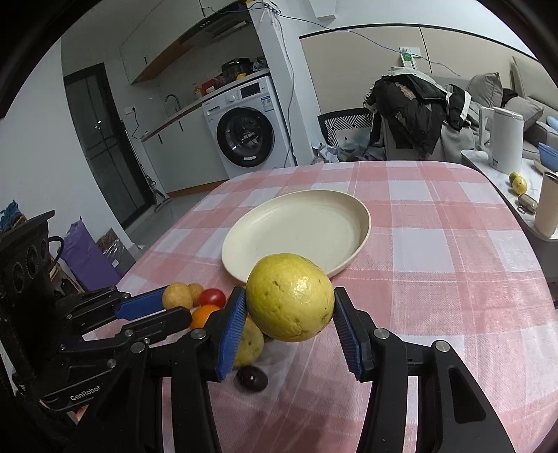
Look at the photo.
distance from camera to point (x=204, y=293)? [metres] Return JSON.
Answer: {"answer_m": 0.22}
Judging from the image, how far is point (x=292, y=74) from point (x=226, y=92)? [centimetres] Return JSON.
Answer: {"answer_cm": 51}
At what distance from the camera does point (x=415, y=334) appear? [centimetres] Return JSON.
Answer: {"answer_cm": 15}
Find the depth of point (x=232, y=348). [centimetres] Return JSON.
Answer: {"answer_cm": 8}
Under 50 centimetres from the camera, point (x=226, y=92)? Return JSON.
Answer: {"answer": false}
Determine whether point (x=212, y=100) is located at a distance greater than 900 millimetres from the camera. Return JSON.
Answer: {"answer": true}
